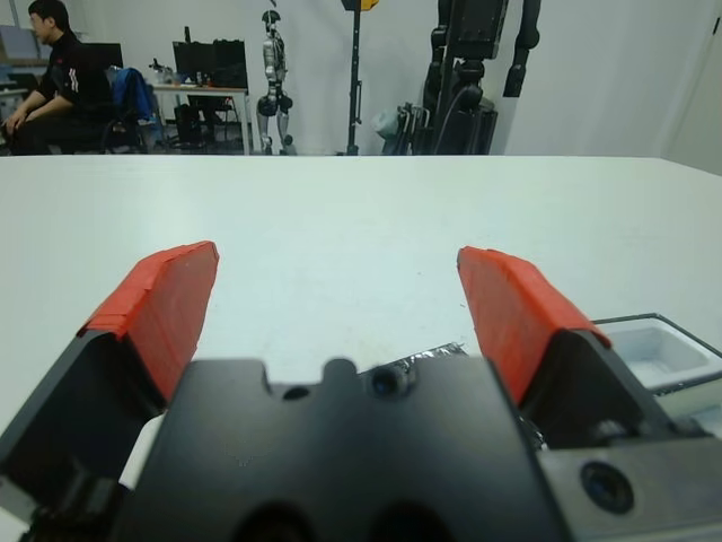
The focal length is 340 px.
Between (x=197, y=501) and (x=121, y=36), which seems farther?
(x=121, y=36)

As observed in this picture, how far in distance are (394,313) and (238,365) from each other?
152 mm

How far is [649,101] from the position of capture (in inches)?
82.58

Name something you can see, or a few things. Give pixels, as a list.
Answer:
- seated person (46,79)

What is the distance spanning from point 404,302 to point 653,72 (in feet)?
9.657

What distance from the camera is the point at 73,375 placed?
0.065 meters

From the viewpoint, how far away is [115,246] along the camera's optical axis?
0.279 m

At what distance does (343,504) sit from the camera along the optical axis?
4.5 cm

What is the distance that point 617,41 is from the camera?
198.1 centimetres

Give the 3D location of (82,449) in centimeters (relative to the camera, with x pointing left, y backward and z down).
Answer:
(5.1, -6.6, 3.2)

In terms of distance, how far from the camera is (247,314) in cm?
20.1

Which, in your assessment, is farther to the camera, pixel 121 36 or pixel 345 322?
pixel 121 36

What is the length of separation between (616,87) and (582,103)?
20.9cm

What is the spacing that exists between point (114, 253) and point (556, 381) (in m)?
0.302

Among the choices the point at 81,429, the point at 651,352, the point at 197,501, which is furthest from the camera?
the point at 651,352

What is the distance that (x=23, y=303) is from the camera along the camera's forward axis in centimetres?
21.3

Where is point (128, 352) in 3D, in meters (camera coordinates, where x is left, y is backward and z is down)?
(0.048, -0.076, 0.015)

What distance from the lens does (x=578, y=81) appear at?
82.95 inches
